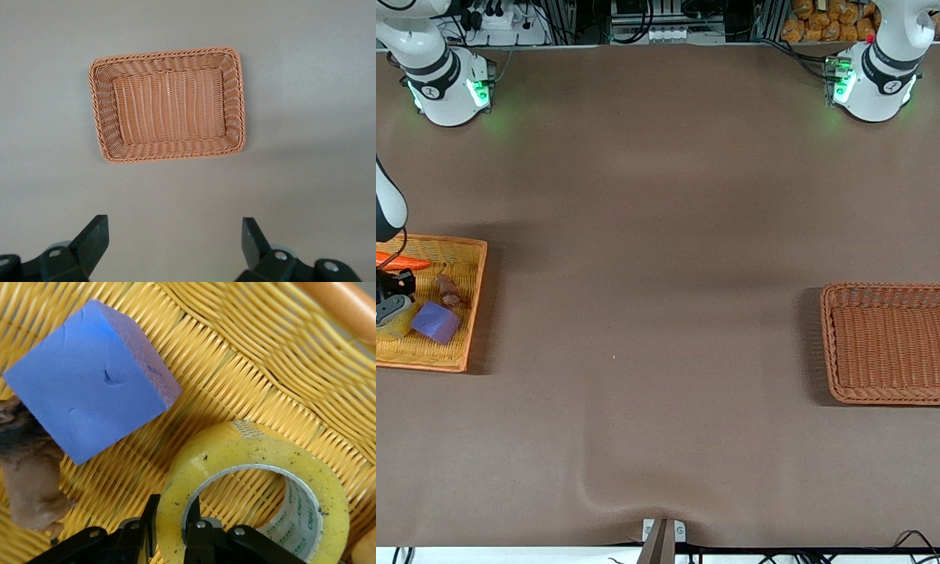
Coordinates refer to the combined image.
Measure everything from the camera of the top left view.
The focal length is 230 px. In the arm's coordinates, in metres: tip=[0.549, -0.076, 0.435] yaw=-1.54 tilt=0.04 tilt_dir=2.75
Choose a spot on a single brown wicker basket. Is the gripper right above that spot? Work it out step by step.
Single brown wicker basket: at (106, 149)
Spot straight below the gripper: (188, 148)
Gap right in the picture ≈ -0.196 m
Gap up in the picture ≈ 0.002 m
Picture right, in the arm's axes = (cos(yaw), sin(yaw)) = (cos(-1.54), sin(-1.54)) = (0.031, -1.000)
Picture up, in the arm's axes = (-sin(yaw), cos(yaw)) = (1.000, 0.031)
Move = gap right · picture right + gap up · picture up = -0.196 · (0.031, -1.000) + 0.002 · (1.000, 0.031) = (-0.004, 0.196) m
Target = tip + move = (0.549, -0.076) + (-0.004, 0.196) = (0.545, 0.120) m
Length of the move = √((-0.004)² + 0.196²) = 0.196 m
Lined up (within 0.02 m)? 0.196 ≥ 0.02, so no
